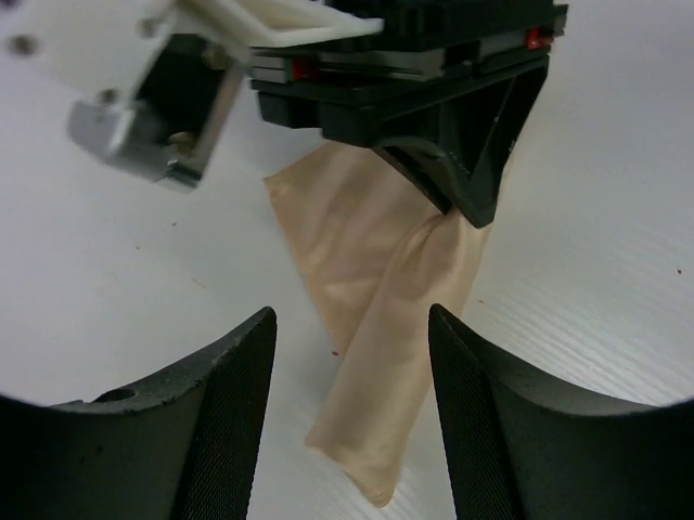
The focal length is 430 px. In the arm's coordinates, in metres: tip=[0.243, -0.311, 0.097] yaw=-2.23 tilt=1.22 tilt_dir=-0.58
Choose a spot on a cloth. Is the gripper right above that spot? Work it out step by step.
Cloth: at (380, 257)
Going straight down, the gripper lands at: (376, 339)
Offset right in the picture: about -0.001 m
Offset up in the picture: about 0.051 m
Picture right, in the arm's axes = (cos(yaw), sin(yaw)) = (cos(-2.23), sin(-2.23)) = (-0.612, -0.790)
Picture up, in the arm's axes = (-sin(yaw), cos(yaw)) = (0.790, -0.612)
Move = offset right * picture right + offset up * picture up = -0.001 * (-0.612, -0.790) + 0.051 * (0.790, -0.612) = (0.041, -0.030) m
Goal = tip + move = (0.243, -0.311) + (0.041, -0.030) = (0.284, -0.341) m
Length of the move = sqrt(0.041^2 + (-0.030)^2) = 0.051 m
Lined up (within 0.02 m)? 0.051 >= 0.02, so no
